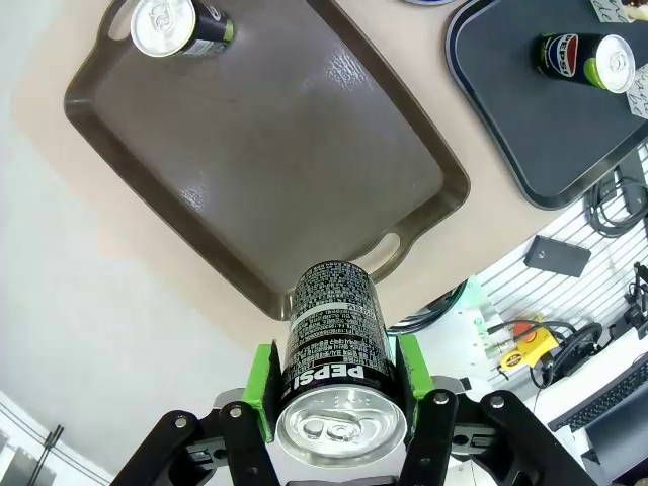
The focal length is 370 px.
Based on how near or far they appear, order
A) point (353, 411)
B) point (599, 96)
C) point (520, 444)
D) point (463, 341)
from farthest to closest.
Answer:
point (463, 341)
point (599, 96)
point (353, 411)
point (520, 444)

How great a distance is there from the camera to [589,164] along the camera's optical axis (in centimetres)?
36.4

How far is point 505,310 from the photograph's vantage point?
0.658 metres

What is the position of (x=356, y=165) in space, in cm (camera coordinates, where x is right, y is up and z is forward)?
(3.5, 8.6, 37.6)

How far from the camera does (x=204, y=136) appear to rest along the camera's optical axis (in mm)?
360

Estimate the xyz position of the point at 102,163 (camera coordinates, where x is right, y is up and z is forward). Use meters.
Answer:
(-0.264, 0.101, 0.375)

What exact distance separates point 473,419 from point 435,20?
1.143ft

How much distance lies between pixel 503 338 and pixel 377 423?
0.614 m

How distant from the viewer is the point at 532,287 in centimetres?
63.0

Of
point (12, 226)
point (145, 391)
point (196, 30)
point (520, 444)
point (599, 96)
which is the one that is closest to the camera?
point (520, 444)

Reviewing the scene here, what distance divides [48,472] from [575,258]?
4.283 metres

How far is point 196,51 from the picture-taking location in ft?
0.820

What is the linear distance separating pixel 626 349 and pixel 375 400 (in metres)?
0.937

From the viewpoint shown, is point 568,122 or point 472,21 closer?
point 472,21

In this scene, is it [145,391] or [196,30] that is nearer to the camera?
[196,30]

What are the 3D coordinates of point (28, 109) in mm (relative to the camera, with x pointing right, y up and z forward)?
(-378, 177, 335)

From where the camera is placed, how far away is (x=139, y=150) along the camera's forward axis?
1.200 feet

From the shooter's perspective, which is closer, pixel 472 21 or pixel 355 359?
pixel 355 359

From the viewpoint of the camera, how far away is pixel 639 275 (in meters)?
0.521

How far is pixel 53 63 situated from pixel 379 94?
1.263 feet

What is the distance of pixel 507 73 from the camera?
320 millimetres

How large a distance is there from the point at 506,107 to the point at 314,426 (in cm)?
36.5

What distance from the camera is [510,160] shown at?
0.363 meters
